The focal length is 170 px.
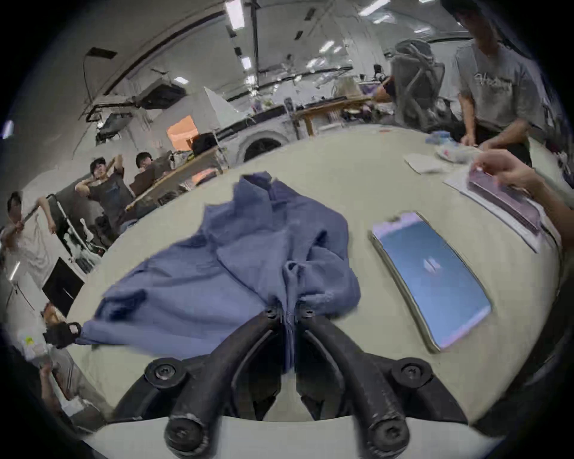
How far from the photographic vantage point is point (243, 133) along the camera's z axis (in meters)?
1.126

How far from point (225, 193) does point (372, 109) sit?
128.3cm

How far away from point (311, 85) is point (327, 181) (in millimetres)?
8725

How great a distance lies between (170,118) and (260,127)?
5.894m

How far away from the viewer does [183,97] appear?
12.910 ft

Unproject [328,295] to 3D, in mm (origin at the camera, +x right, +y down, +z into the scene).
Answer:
(30, 47, 114)

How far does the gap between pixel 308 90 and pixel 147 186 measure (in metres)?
8.087

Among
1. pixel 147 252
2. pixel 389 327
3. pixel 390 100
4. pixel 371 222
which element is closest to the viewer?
pixel 389 327

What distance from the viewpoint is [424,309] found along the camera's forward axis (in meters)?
0.092

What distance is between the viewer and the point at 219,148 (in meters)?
1.149

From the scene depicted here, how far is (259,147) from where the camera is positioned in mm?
1240

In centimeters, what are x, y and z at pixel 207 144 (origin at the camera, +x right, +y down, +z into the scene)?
(-62.8, -67.0, 113.4)

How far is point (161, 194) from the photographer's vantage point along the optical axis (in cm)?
129.6

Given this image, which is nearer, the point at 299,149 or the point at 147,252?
the point at 147,252

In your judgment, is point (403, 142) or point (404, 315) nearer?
point (404, 315)

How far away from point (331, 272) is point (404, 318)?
74 millimetres

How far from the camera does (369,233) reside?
183 mm

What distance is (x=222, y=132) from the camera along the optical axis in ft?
3.619

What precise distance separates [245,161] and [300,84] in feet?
25.153

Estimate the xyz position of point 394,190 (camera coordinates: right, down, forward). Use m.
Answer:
(0.170, -0.063, 0.230)

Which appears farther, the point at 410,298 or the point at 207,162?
the point at 207,162

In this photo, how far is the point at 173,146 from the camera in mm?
4800

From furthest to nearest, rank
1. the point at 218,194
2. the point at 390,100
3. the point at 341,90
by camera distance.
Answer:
the point at 341,90 > the point at 390,100 > the point at 218,194
